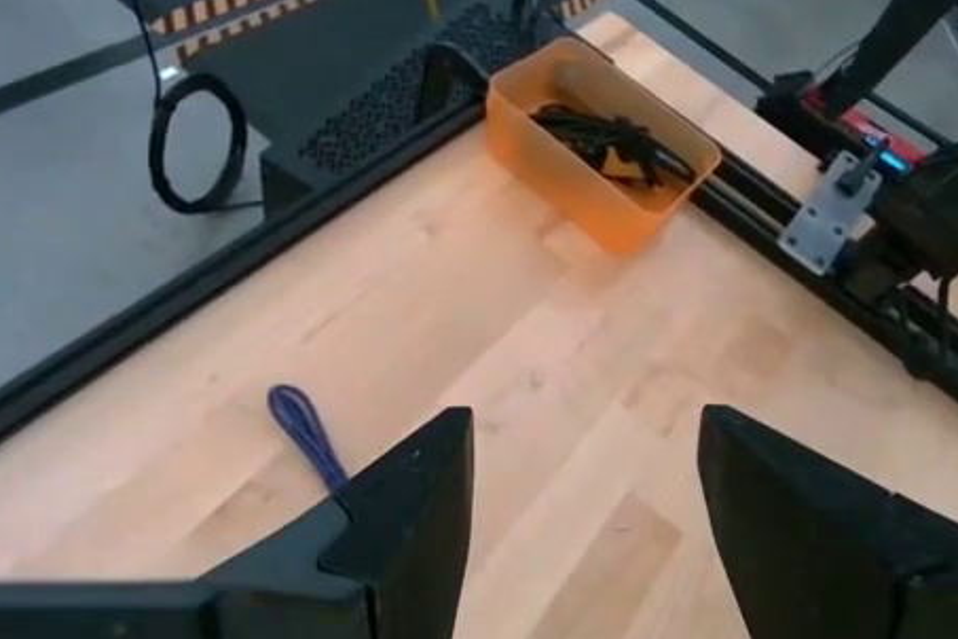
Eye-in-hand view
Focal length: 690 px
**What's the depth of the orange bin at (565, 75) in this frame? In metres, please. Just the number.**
0.630

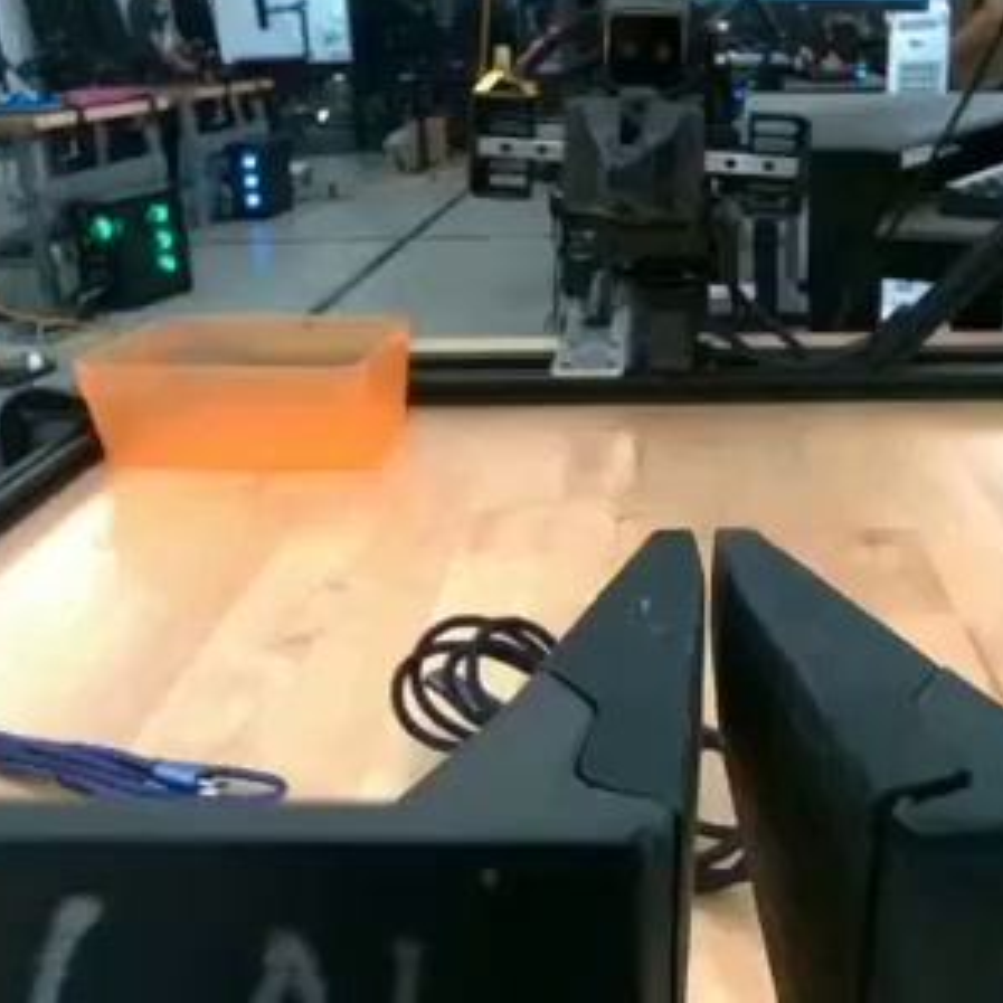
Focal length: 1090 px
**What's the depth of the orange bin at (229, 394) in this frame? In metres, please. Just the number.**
0.648

